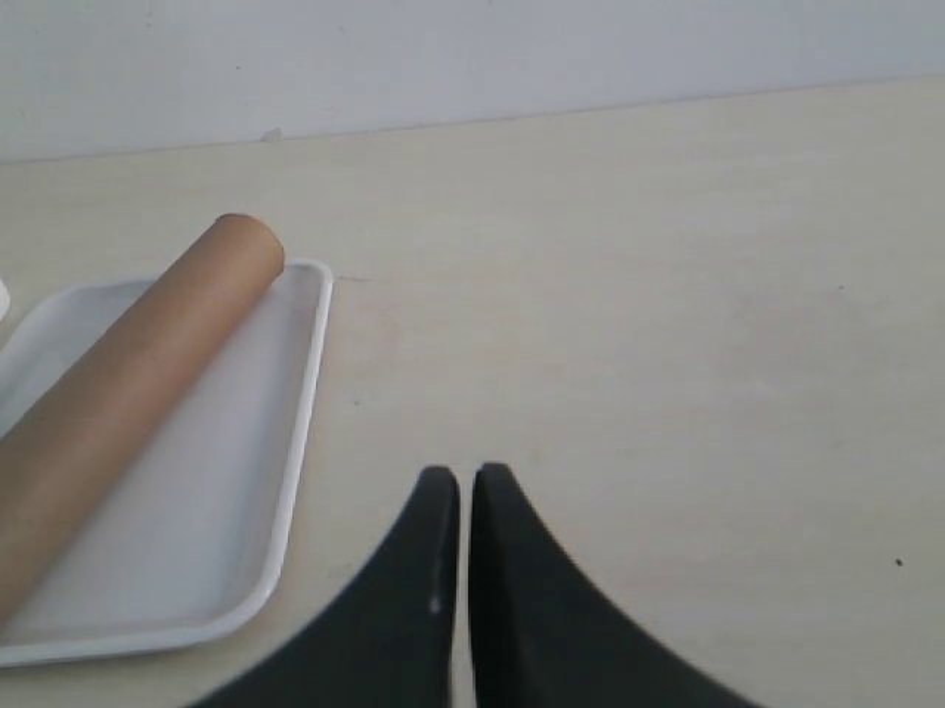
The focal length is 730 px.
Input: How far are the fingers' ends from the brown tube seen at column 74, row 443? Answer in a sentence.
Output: The brown tube is 273 mm away.
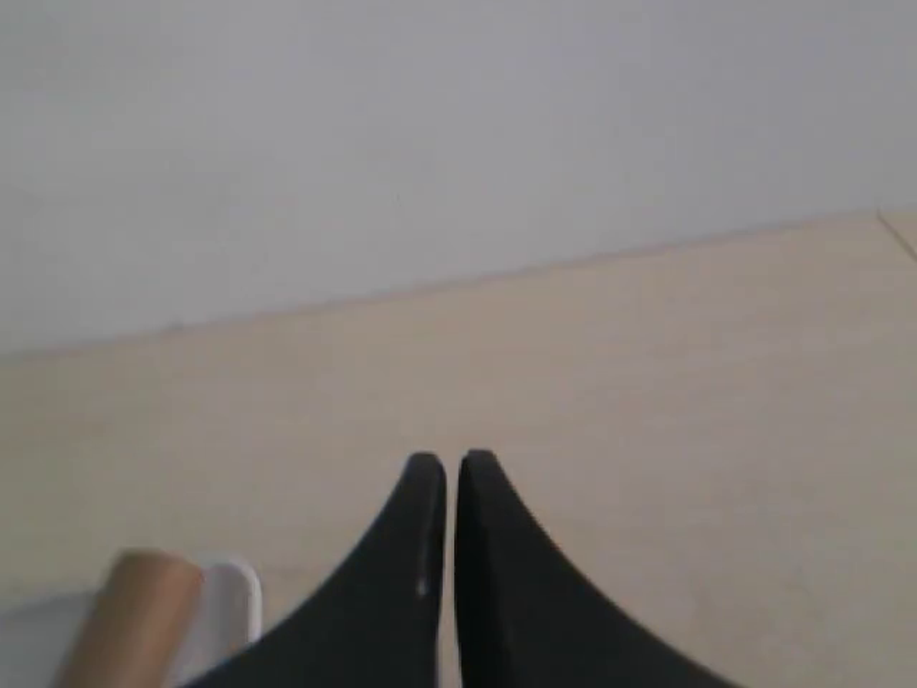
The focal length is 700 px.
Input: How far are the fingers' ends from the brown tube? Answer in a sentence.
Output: The brown tube is 329 mm away.
